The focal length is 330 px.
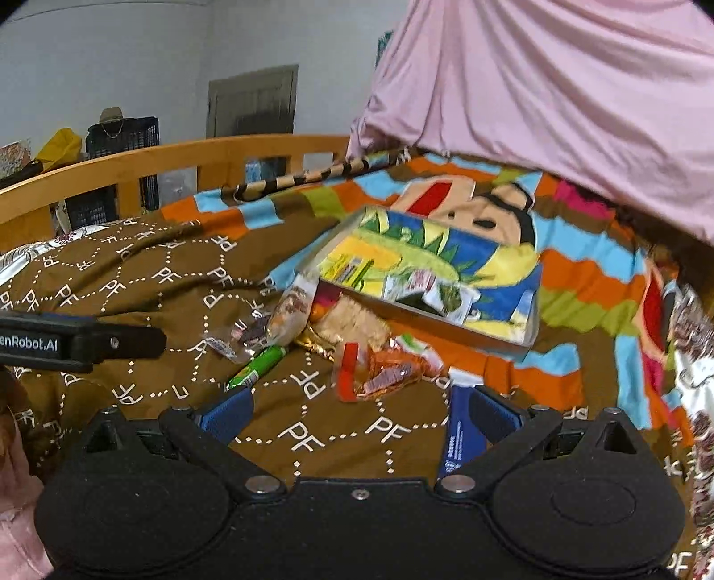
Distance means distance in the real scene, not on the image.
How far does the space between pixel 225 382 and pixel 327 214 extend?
41.6cm

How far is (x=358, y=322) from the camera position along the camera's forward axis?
39.6cm

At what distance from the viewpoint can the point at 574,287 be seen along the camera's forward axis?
1.580 feet

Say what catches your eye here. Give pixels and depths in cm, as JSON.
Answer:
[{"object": "pink sheet", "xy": [558, 89], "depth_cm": 59.7}, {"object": "orange-red packet", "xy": [379, 373], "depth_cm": 33.4}, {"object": "blue packet", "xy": [460, 428], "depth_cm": 28.4}, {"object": "wooden bed rail", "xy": [179, 165], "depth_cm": 55.1}, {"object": "green stick packet", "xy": [257, 367], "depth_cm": 31.9}, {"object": "colourful open box", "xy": [429, 286], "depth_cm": 45.0}]

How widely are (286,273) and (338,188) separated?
270mm

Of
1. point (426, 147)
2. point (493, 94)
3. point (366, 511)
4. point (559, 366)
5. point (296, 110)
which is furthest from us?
point (296, 110)

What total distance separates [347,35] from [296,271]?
50.93 inches

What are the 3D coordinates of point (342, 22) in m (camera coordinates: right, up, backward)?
(-0.084, 1.273, -1.085)

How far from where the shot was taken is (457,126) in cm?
84.1

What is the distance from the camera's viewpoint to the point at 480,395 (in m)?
0.116

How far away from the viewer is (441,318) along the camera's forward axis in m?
0.429

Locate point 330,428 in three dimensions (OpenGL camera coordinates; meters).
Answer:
(-0.028, -0.108, -0.284)

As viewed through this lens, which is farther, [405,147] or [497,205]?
[405,147]

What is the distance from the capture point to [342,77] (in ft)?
3.983

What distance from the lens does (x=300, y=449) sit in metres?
0.259

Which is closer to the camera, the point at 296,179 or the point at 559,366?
the point at 559,366

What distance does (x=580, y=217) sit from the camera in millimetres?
561

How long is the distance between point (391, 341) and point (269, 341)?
0.472ft
